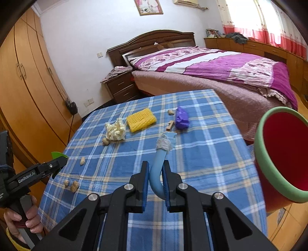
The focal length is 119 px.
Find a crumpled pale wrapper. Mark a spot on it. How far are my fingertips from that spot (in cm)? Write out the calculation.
Where the fingertips would meet: at (155, 166), depth ≈ 12.9 cm
Crumpled pale wrapper: at (115, 129), depth ≈ 29.7 cm
Forward = object depth − fingertip depth = 29.7 − 12.9 = 16.8 cm
Right of the fingertips ≈ -10.3 cm
Down from the fingertips ≈ -4.9 cm
Distance = √(forward² + right² + down²) = √(16.8² + (-10.3)² + (-4.9)²) = 20.3 cm
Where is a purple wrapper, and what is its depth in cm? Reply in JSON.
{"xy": [182, 117], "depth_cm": 26.8}
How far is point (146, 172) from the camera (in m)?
0.098
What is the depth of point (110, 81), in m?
1.501
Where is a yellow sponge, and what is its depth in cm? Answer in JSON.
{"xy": [140, 119], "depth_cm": 33.3}
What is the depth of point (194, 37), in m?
2.155
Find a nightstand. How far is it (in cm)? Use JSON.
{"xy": [119, 86], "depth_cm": 160.9}
